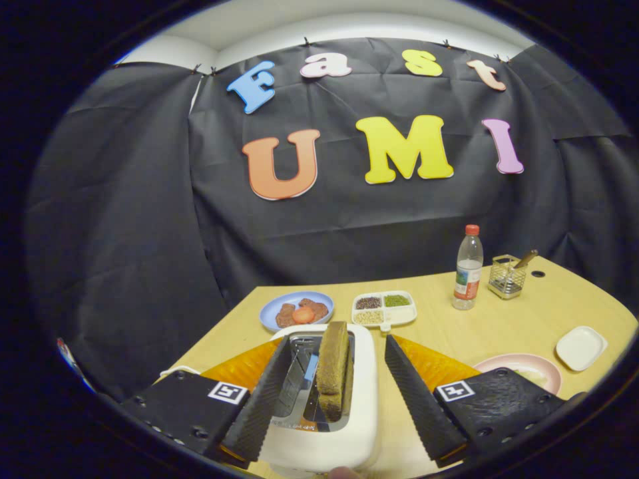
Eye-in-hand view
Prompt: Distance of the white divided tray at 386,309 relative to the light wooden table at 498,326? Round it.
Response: approx. 0.28 m

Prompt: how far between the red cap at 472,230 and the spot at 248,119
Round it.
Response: approx. 0.94 m

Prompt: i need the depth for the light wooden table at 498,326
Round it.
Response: approx. 0.30 m

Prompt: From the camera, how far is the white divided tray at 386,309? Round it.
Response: approx. 0.48 m

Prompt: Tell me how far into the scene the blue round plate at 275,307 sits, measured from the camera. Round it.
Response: approx. 0.58 m

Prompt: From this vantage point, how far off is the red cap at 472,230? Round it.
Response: approx. 0.38 m

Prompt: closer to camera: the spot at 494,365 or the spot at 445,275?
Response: the spot at 494,365

